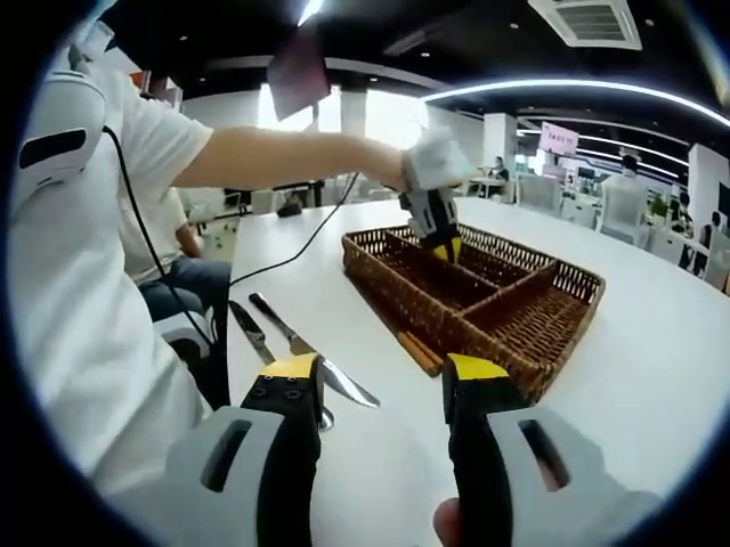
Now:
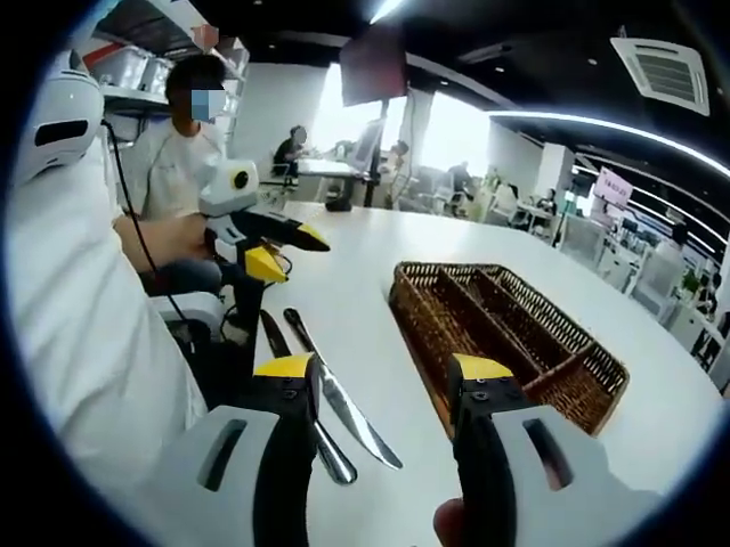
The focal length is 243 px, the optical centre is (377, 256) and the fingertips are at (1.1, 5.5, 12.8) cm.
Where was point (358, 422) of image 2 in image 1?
[342, 380]
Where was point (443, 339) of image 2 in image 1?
[401, 288]
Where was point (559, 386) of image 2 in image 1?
[532, 307]
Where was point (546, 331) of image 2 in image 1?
[502, 259]
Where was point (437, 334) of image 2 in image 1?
[395, 285]
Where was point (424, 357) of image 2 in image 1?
[384, 305]
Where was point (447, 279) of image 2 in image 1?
[397, 241]
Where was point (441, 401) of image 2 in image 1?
[408, 339]
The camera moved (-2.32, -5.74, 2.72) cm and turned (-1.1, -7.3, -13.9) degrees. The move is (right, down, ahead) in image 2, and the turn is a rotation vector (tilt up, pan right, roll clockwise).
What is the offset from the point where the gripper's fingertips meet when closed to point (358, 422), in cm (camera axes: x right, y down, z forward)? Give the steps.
Same point in image 1: (342, 380)
Lens distortion: too large to triangulate
Estimated depth: about 17.3 cm
Right of the camera: about -1.6 cm
Down from the camera: about 14.4 cm
Offset = (right, down, depth) - fingertips = (-1.6, 14.4, 17.3) - (1.1, 5.5, 12.8) = (-2.7, 8.9, 4.5) cm
Between the fingers? no
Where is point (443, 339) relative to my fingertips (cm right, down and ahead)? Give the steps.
Same point in image 1: (401, 288)
Lens distortion: too large to triangulate
Estimated depth: about 23.4 cm
Right of the camera: about 6.8 cm
Down from the camera: about 8.6 cm
Offset = (right, down, depth) - fingertips = (6.8, 8.6, 23.4) - (1.1, 5.5, 12.8) = (5.7, 3.1, 10.6) cm
Between the fingers? no
